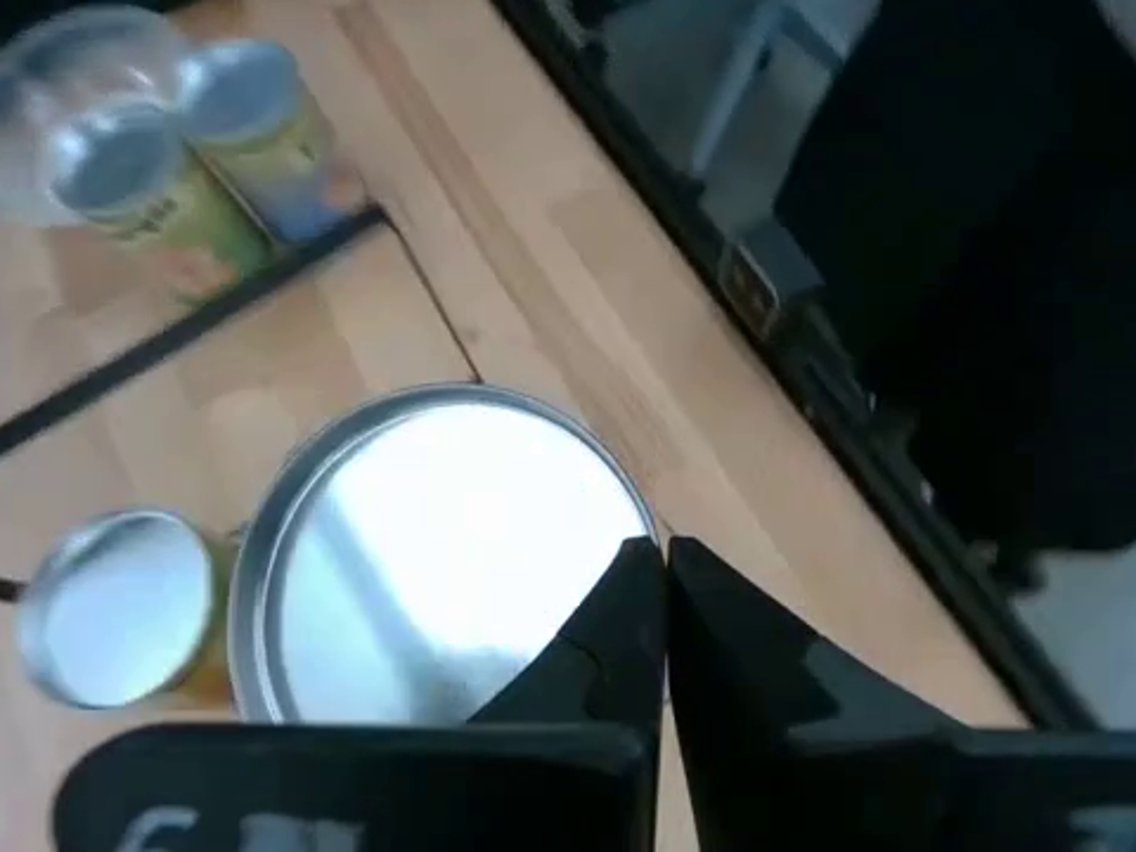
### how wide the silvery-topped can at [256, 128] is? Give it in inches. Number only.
2.4

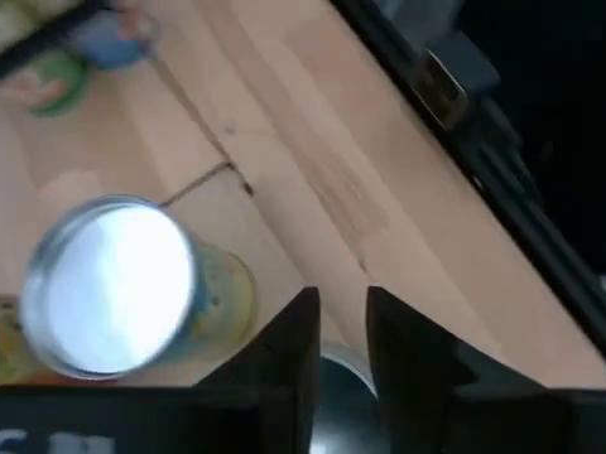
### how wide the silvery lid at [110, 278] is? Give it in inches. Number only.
2.7

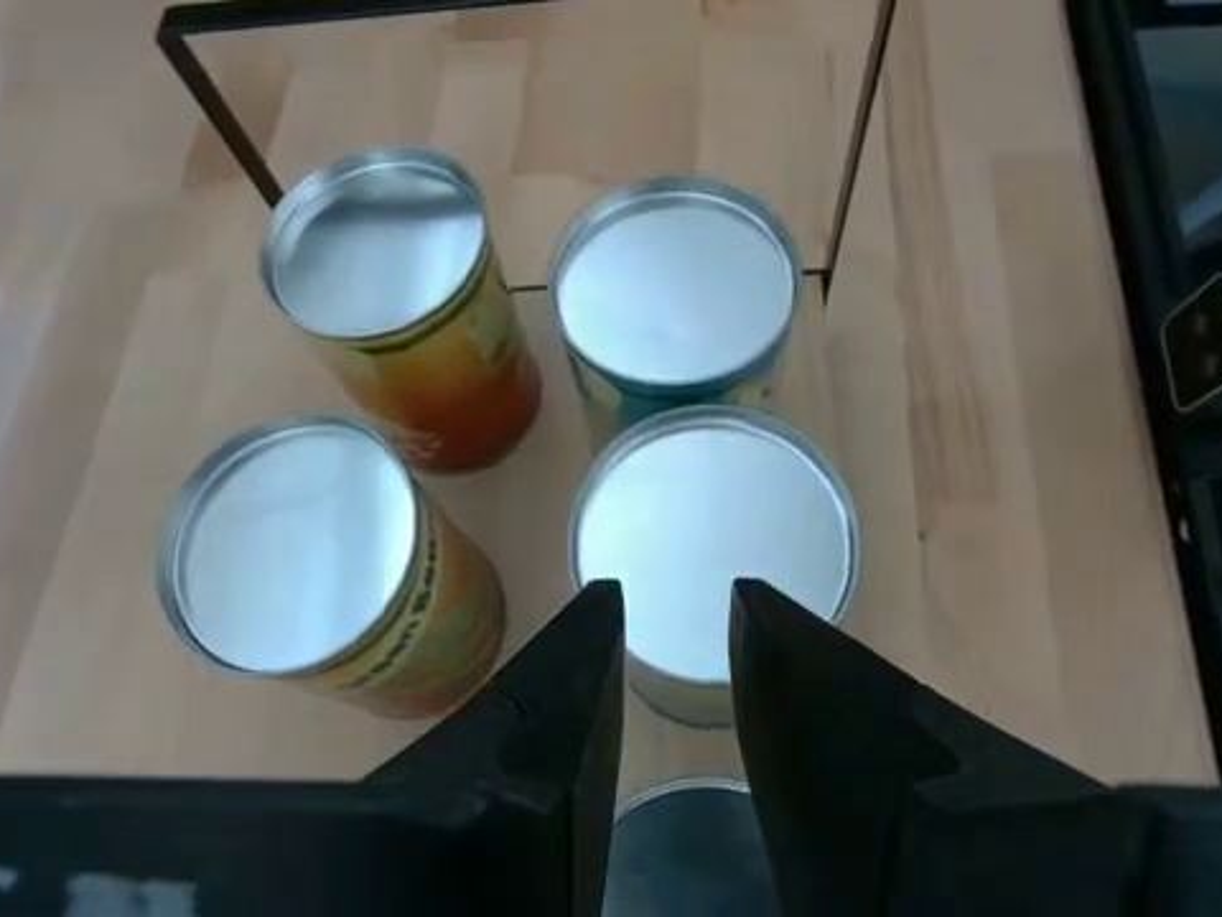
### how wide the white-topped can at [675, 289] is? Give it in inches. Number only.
2.6

